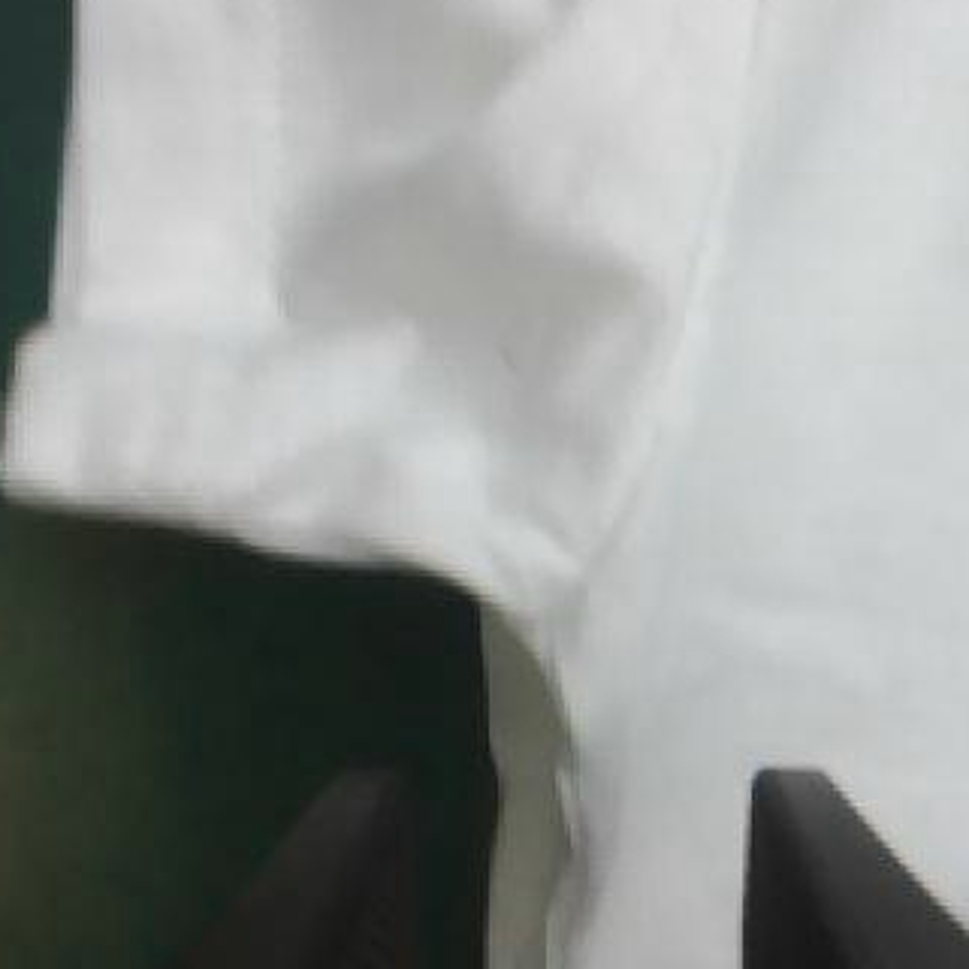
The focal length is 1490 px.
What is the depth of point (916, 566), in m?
0.179
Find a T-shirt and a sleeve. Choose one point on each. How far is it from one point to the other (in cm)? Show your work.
T-shirt: pixel (928, 300), depth ≈ 17.9 cm
Sleeve: pixel (402, 119), depth ≈ 17.5 cm
Offset in the image plane ≈ 6.6 cm
Depth offset = 17.9 - 17.5 = 0.4 cm
Distance = √(offset in the image plane² + depth offset²) = √(6.6² + 0.4²) = 6.6 cm
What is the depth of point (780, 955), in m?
0.104
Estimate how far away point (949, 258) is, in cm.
17.9
